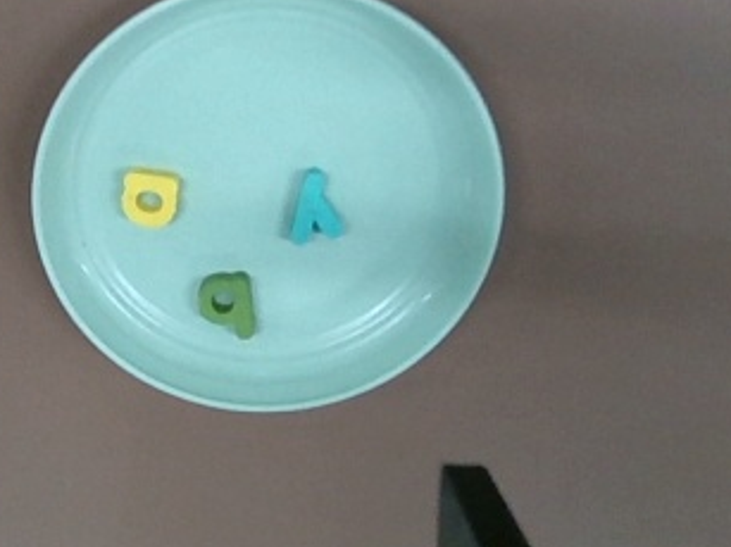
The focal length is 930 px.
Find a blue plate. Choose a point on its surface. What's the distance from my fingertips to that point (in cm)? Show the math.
Where the fingertips would meet: at (176, 484), depth: about 16.4 cm
Blue plate: at (239, 86), depth: about 39.2 cm
Ahead = object depth - fingertip depth = 39.2 - 16.4 = 22.8 cm
Right of the fingertips: about 1.2 cm
Down from the fingertips: about -8.6 cm
Straight-line distance = sqrt(ahead^2 + right^2 + down^2) = sqrt(22.8^2 + 1.2^2 + (-8.6)^2) = 24.4 cm
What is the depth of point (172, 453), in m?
0.460
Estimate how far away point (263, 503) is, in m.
0.469
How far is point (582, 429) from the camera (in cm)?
45.3
